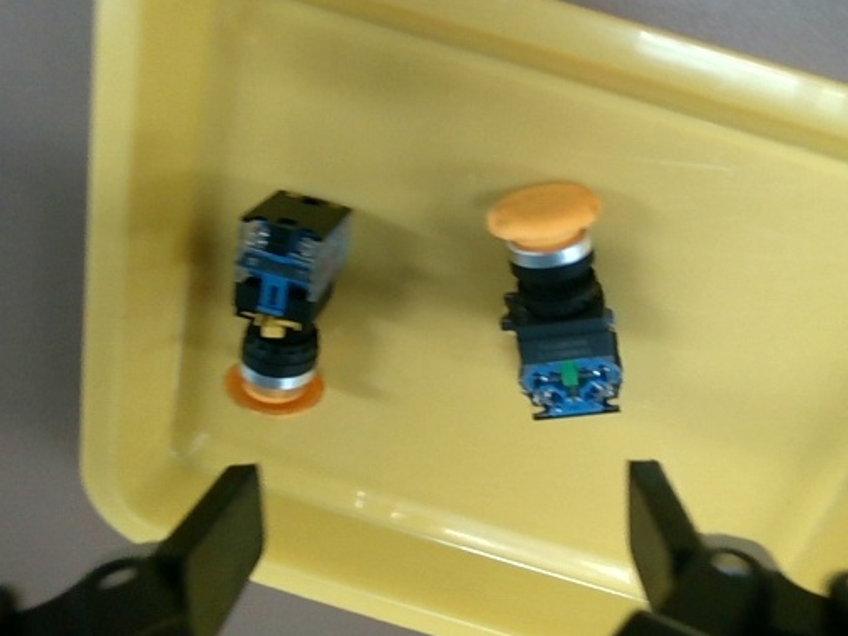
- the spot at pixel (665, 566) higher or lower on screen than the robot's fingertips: lower
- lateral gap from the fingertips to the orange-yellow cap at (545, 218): 3.0 centimetres right
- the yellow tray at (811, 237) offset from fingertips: 12.6 centimetres right, 5.2 centimetres up and 7.0 centimetres forward
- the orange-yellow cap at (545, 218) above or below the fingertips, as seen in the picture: above
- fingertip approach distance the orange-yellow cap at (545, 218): 5.0 centimetres
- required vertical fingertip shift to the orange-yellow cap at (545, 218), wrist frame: 6.1 centimetres up
